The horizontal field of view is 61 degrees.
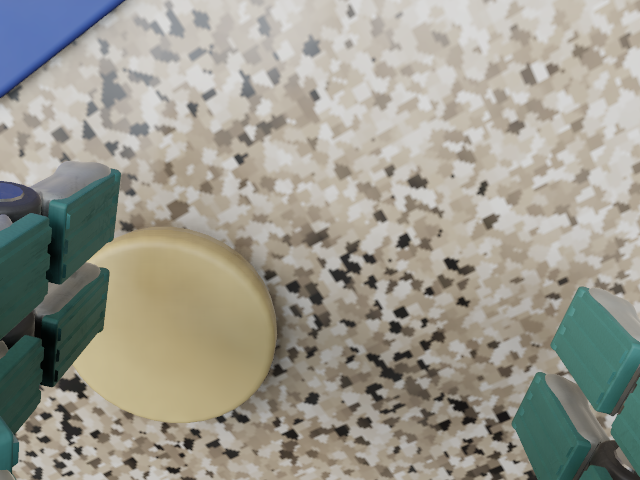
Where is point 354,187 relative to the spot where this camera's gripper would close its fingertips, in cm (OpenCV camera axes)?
(0.7, -3.4, 2.2)

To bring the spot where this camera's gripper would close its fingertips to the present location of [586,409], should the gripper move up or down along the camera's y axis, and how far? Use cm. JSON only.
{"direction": "down", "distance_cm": 2.6}

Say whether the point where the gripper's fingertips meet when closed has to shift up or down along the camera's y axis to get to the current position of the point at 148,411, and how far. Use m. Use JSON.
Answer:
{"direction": "down", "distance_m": 0.042}

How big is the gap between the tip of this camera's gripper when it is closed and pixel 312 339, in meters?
0.05

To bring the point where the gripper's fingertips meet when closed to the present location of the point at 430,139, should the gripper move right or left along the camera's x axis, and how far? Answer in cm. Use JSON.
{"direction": "right", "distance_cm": 3.0}

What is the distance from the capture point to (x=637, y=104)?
15.7 cm

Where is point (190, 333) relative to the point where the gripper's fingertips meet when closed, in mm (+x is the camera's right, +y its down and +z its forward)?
(-46, 12, 29)

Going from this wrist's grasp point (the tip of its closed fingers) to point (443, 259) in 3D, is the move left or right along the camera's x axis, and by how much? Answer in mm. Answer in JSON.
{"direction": "right", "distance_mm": 37}

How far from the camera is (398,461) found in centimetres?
21.2

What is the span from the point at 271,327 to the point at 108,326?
0.05m

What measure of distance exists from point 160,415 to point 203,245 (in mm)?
67

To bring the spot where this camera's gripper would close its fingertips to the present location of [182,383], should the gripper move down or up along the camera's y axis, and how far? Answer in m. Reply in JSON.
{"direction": "down", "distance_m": 0.031}

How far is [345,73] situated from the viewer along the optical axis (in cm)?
15.6

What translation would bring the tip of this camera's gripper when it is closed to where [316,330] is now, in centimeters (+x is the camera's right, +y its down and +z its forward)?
(-0.5, 1.3, 4.2)

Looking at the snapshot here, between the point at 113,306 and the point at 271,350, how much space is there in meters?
0.05

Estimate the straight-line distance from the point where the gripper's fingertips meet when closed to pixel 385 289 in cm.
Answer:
4.0

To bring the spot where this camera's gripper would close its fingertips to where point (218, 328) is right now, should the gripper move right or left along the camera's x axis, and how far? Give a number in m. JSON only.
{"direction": "left", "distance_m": 0.036}

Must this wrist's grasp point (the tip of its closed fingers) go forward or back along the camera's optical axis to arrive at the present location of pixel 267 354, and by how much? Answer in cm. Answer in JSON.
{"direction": "forward", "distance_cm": 3.1}

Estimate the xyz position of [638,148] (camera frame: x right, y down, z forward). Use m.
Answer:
(0.095, -0.027, 0.161)

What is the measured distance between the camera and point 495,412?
0.659 ft
